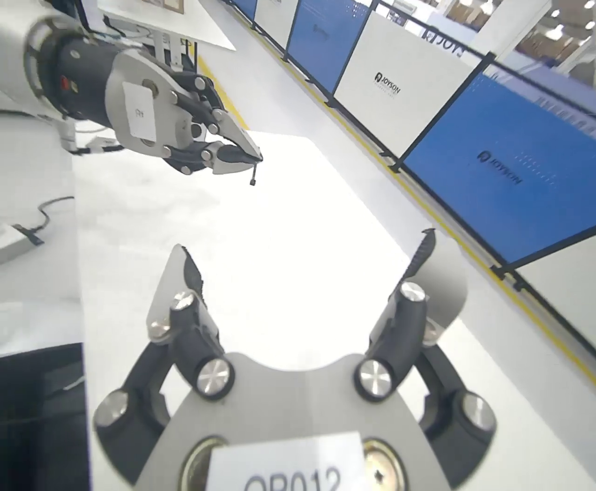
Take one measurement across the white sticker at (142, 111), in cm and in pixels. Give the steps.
Actual size ~ 2.6 cm
Endpoints: (126, 113), (153, 110)
Size in pixels = sqrt((153 - 126)**2 + (113 - 110)**2) = 27 px
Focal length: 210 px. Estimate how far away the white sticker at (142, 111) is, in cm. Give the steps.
Distance = focal length * actual size / size in pixels = 210 * 2.6 / 27 = 20.2 cm
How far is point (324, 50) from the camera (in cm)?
286.4
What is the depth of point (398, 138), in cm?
239.4
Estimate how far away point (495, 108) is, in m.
1.73
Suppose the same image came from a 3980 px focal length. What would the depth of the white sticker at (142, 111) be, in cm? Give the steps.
Distance = focal length * actual size / size in pixels = 3980 * 2.6 / 27 = 383.3 cm
